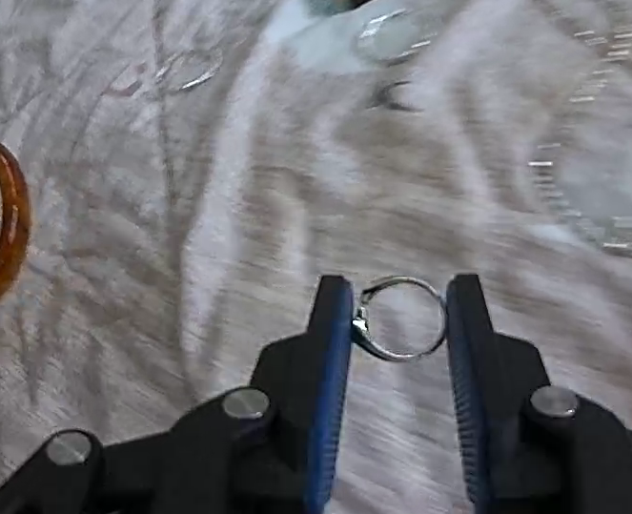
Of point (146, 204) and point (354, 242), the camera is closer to point (354, 242).
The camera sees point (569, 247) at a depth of 7.7 inches.
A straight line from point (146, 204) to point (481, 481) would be 8.9 inches long.
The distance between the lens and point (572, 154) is 8.3 inches.
